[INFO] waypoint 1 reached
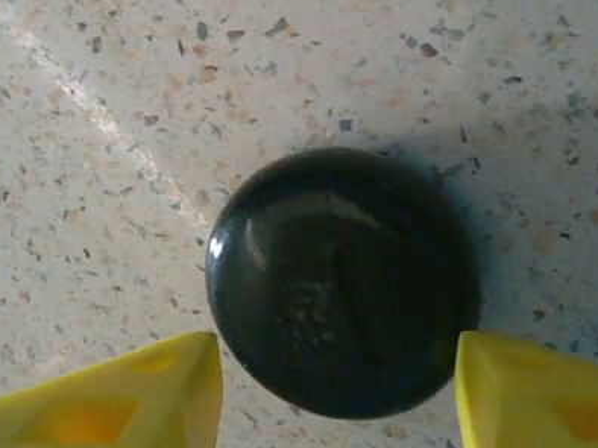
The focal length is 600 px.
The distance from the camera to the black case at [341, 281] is 9 cm.
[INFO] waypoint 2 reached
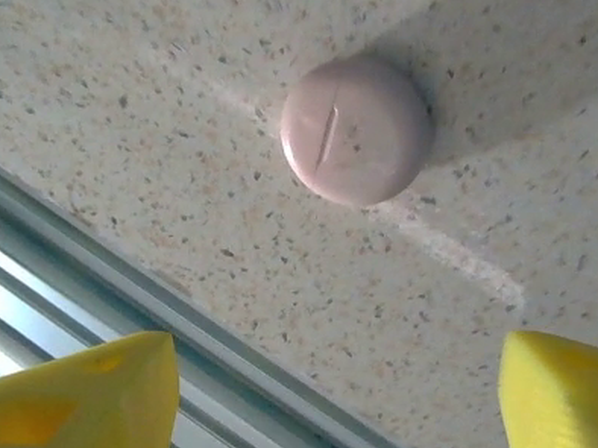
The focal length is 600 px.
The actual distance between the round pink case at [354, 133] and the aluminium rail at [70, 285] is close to 17 cm.
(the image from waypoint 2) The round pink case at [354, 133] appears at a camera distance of 19 cm.
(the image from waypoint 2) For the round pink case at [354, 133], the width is 5 cm.
